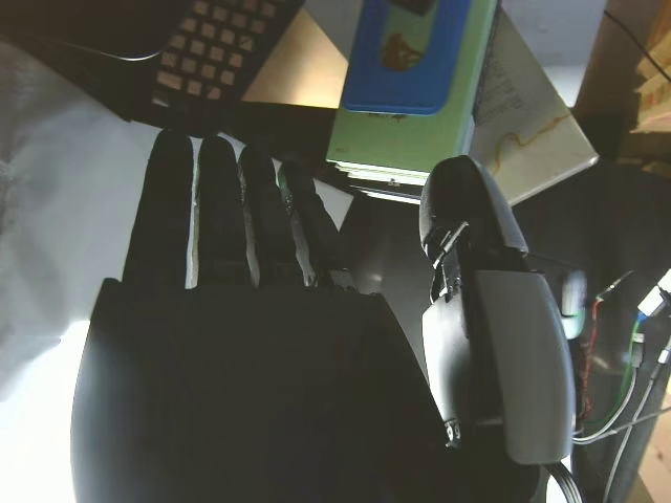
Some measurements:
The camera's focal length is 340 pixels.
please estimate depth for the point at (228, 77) 291 mm
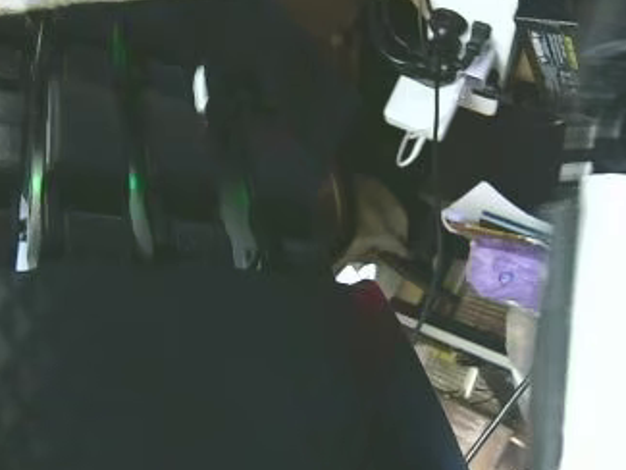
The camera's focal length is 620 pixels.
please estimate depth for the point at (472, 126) 703 mm
